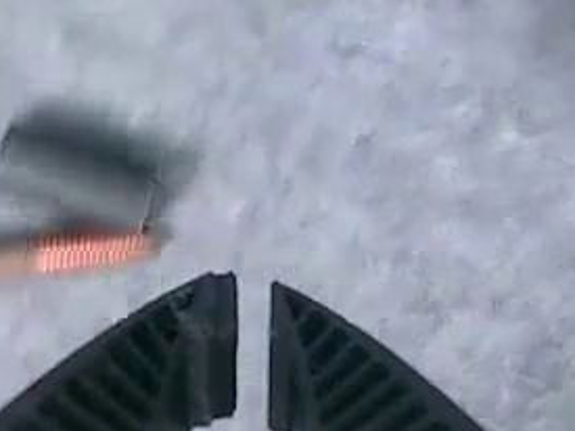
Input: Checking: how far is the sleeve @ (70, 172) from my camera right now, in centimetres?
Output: The camera is 20 cm from the sleeve @ (70, 172).
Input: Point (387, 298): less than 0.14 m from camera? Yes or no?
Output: No.
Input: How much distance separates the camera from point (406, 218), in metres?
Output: The depth is 0.22 m.
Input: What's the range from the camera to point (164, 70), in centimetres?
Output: Point (164, 70) sits about 21 cm away.
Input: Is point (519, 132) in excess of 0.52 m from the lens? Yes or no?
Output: No.
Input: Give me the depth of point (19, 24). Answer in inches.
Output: It's roughly 8 in from the lens.
